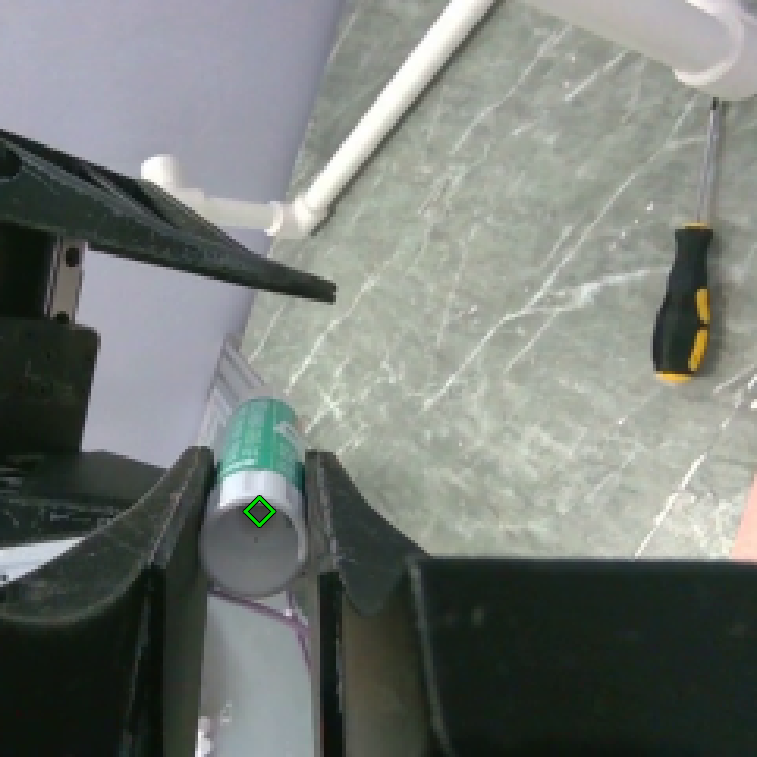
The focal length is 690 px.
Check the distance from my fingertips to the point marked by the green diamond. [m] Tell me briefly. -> The point marked by the green diamond is 0.031 m away.
